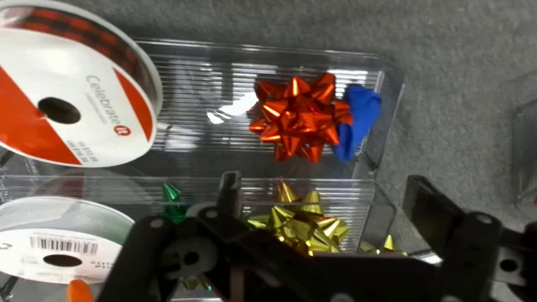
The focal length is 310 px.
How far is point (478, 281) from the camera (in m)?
0.075
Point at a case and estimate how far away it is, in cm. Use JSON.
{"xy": [252, 47], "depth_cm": 20.2}
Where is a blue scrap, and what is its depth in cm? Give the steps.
Location: (360, 118)
Edges: (350, 159), (366, 87)
Size in the image = √((366 - 350)² + (159 - 87)²) = 74 px
Actual size ≈ 5.4 cm
Depth = focal length × actual size / size in the image = 310 × 5.4 / 74 = 22.6 cm
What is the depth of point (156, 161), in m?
0.234
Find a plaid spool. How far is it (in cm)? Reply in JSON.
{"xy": [83, 83], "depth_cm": 14.9}
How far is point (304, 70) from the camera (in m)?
0.213
